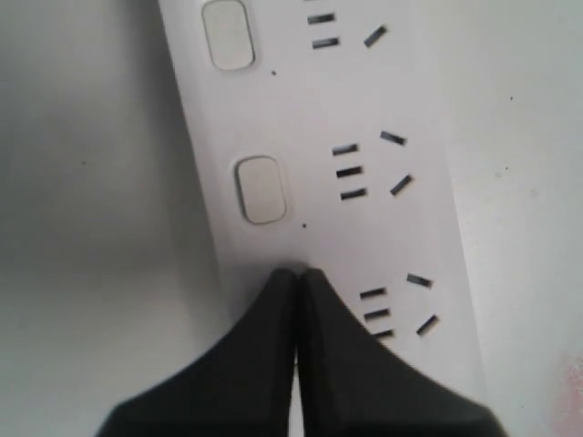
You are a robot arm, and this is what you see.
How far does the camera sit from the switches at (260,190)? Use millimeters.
Maybe 115 mm.
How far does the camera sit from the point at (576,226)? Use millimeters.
Maybe 153 mm.
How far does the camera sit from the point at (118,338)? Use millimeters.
Maybe 132 mm.
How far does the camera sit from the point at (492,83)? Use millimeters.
Maybe 141 mm.
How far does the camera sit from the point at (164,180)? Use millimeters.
Maybe 129 mm.
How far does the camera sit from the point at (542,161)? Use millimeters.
Maybe 147 mm.
